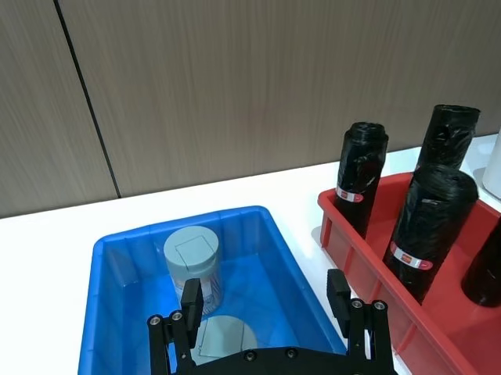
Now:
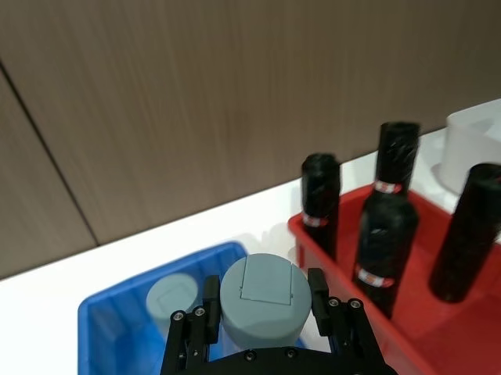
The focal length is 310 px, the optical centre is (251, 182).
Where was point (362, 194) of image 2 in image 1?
[401, 180]
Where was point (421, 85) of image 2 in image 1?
[478, 82]
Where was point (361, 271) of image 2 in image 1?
[396, 250]
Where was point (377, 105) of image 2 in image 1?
[426, 97]
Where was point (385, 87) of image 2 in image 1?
[438, 78]
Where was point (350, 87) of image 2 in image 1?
[401, 72]
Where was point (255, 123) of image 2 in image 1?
[296, 94]
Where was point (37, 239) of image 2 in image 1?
[62, 179]
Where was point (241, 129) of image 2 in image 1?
[280, 99]
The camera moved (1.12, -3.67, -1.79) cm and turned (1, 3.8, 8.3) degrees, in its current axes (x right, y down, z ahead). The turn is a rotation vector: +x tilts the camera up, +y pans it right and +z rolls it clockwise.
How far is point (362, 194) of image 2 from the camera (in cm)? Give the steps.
Match in image 1: (401, 180)
Lens distortion: small
With the camera's turn undone = (401, 180) rotated by (-1, -3.8, -8.3) degrees = (375, 166)
Disparity in y = 166 - 194 = -28 px
Pixels from centre = 166 - 182 = -16 px
Depth = (focal length * move down - pixels from centre * move ahead) / disparity = (310 * (-3.67) - (-16) * (-1.79)) / (-28) = (-1137.7 - 28.64) / (-28) = -1166.34 / (-28) = 41.7 cm
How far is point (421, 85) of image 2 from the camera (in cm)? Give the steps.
Match in image 1: (478, 82)
Lens distortion: small
With the camera's turn undone = (478, 82) rotated by (-1, -3.8, -8.3) degrees = (431, 63)
Disparity in y = 63 - 85 = -22 px
Pixels from centre = 63 - 182 = -119 px
Depth = (focal length * move down - pixels from centre * move ahead) / disparity = (310 * (-3.67) - (-119) * (-1.79)) / (-22) = (-1137.7 - 213.01) / (-22) = -1350.71 / (-22) = 61.4 cm
